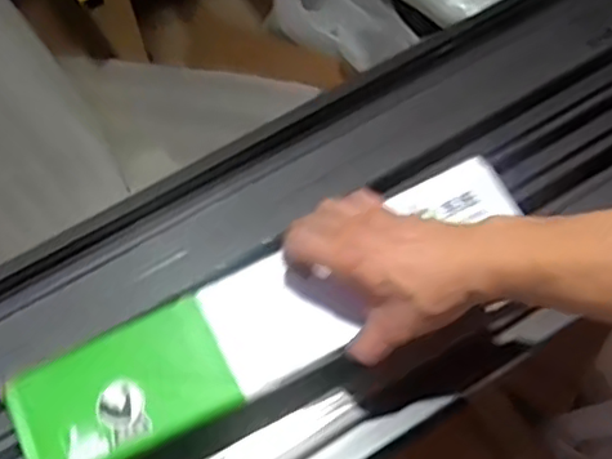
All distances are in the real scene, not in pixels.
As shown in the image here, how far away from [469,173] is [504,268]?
0.157 m

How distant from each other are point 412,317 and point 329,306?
7.8cm

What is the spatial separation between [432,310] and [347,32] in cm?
79.0

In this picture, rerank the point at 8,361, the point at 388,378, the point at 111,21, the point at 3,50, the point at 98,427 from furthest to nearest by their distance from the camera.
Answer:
the point at 111,21, the point at 3,50, the point at 8,361, the point at 388,378, the point at 98,427

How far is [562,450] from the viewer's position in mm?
1366

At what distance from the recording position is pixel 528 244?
452 mm

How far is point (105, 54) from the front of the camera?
1.434m

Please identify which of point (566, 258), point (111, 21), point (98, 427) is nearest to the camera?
point (566, 258)

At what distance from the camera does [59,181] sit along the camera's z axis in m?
1.314

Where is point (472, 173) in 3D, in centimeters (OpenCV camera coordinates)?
(13.3, -4.3, 59.5)

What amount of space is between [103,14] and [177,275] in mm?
810

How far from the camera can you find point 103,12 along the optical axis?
1437 millimetres

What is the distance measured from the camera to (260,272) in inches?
22.36

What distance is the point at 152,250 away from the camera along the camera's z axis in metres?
0.795

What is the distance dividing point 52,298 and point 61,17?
83.0 cm

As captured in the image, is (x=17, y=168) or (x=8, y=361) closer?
(x=8, y=361)

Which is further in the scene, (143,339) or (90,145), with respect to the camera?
(90,145)

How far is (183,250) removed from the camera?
80.2cm

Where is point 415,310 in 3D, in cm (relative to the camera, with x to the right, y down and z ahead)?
(7.4, 5.6, 49.1)

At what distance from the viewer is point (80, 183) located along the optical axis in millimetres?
1323

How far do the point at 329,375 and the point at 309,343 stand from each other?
0.221 feet

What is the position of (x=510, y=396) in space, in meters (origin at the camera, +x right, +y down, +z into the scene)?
(0.391, 0.322, 1.366)

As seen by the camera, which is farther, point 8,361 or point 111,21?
point 111,21
